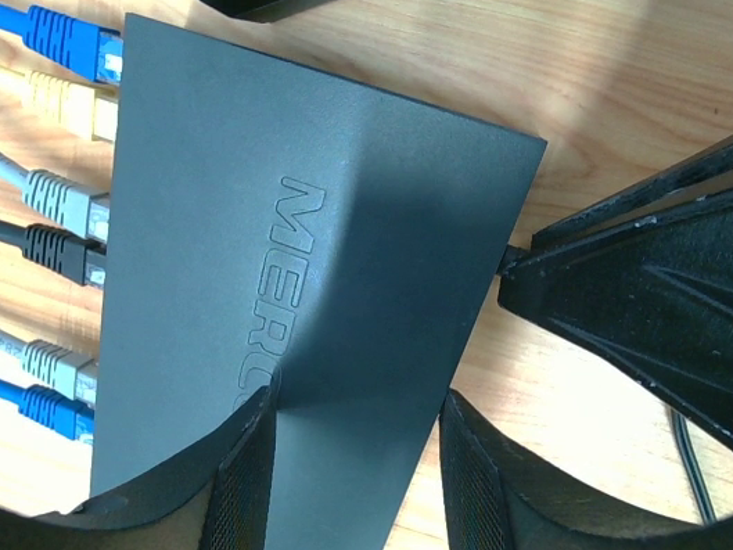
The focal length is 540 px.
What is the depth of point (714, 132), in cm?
12.4
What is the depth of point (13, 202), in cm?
17.7
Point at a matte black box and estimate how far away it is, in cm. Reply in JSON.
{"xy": [313, 223], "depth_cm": 12.7}
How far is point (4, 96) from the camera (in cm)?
16.4
